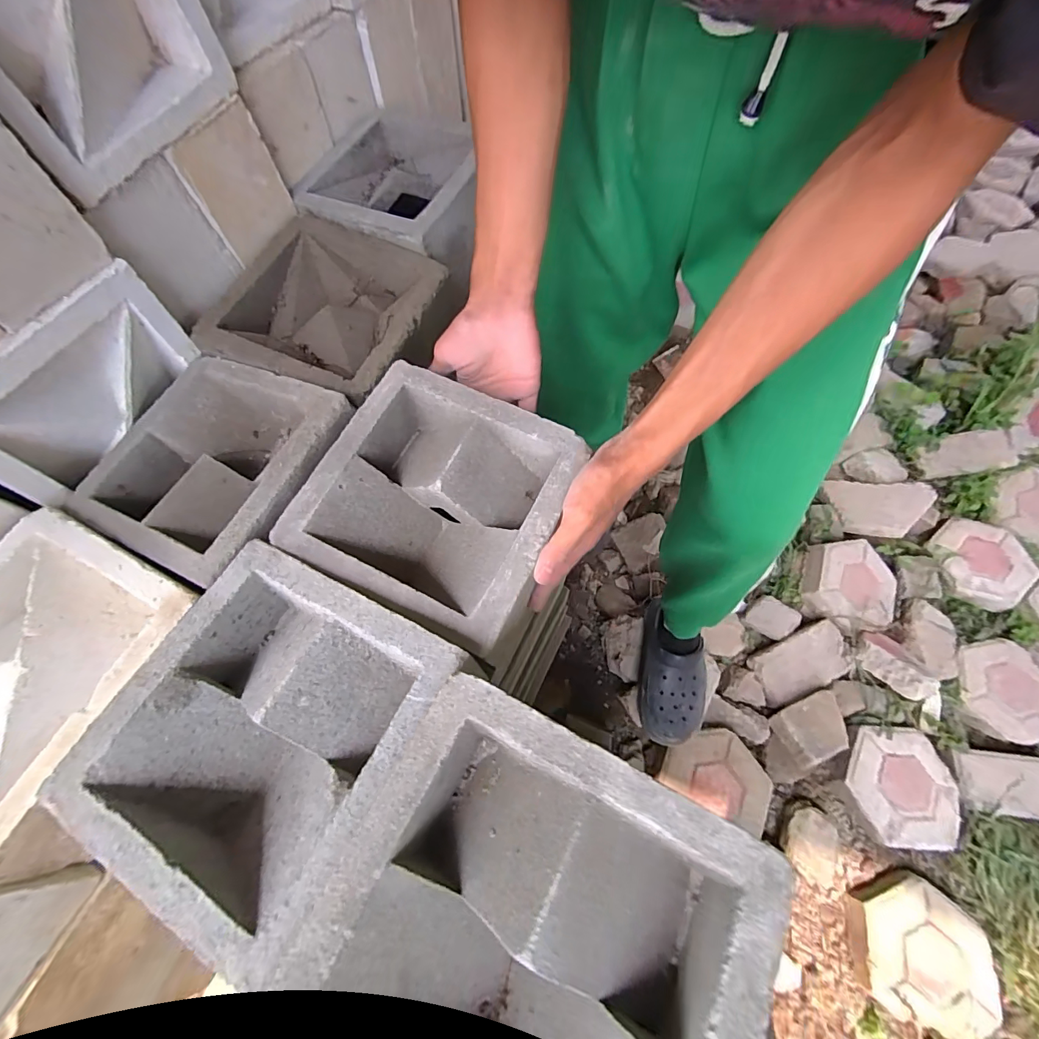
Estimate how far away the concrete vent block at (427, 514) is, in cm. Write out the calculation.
Endpoints: (292, 498), (526, 627)
True size ≈ 23.2 cm
Size in the image = √((526 - 292)² + (627 - 498)²) = 267 px
Focal length ≈ 460 px
Distance from the camera = focal length · true size / size in the image = 460 · 23.2 / 267 = 40.0 cm
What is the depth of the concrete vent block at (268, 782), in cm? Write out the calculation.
Endpoints: (359, 593), (149, 913)
True size ≈ 26.0 cm
Size in the image = √((359 - 149)² + (913 - 593)²) = 383 px
Distance from the camera = focal length · true size / size in the image = 460 · 26.0 / 383 = 31.2 cm
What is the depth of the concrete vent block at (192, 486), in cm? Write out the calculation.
Endpoints: (271, 372), (139, 556)
True size ≈ 21.4 cm
Size in the image = √((271 - 139)² + (556 - 372)²) = 226 px
Distance from the camera = focal length · true size / size in the image = 460 · 21.4 / 226 = 43.6 cm
